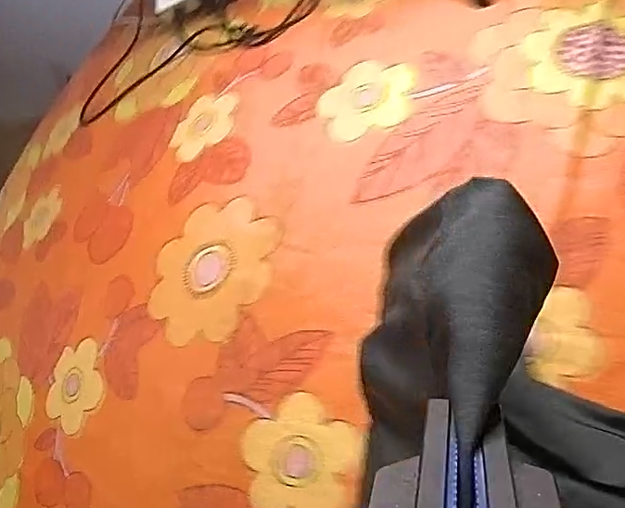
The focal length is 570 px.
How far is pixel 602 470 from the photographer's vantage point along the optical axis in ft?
0.627

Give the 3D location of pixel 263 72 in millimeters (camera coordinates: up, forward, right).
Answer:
(148, 457, -45)

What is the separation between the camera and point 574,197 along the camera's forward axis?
28.4 cm

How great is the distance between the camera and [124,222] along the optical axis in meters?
0.448

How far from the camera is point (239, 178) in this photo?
405 mm

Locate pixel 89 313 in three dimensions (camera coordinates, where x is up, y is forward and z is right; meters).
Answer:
(-0.043, 0.417, -0.174)

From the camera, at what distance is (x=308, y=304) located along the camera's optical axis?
0.328 metres

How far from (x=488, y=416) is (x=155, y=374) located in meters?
0.289

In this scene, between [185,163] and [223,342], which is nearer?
[223,342]

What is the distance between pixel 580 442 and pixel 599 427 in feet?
0.037

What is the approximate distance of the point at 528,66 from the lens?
13.46 inches

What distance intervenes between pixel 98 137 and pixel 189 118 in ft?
0.428

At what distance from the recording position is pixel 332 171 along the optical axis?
367 mm

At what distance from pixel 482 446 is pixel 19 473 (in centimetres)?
41.2

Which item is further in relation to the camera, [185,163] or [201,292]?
[185,163]

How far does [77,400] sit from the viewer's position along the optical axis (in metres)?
0.381

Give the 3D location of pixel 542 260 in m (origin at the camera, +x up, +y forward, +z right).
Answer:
(-0.001, 0.134, 0.057)

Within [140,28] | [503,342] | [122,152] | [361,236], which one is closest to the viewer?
[503,342]

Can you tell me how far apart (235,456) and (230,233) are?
14.8 centimetres

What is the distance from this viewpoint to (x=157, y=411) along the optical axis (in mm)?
342

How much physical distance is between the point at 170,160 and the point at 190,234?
8.8 centimetres

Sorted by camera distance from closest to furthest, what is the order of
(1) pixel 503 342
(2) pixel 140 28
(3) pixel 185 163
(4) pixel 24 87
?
1. (1) pixel 503 342
2. (3) pixel 185 163
3. (2) pixel 140 28
4. (4) pixel 24 87

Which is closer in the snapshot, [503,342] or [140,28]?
[503,342]
